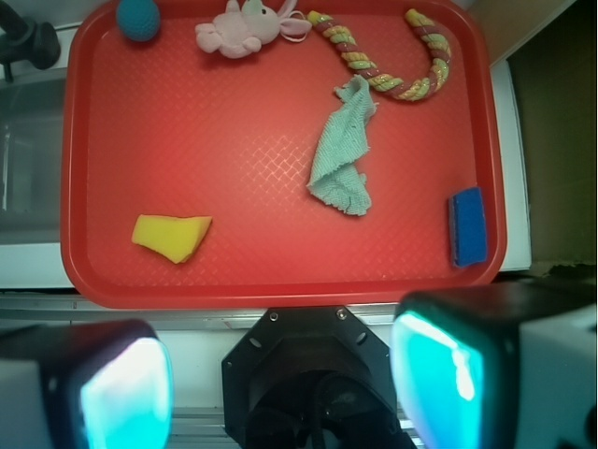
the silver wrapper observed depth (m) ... not in frame
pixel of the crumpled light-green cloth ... x=343, y=154
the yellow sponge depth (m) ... 0.26
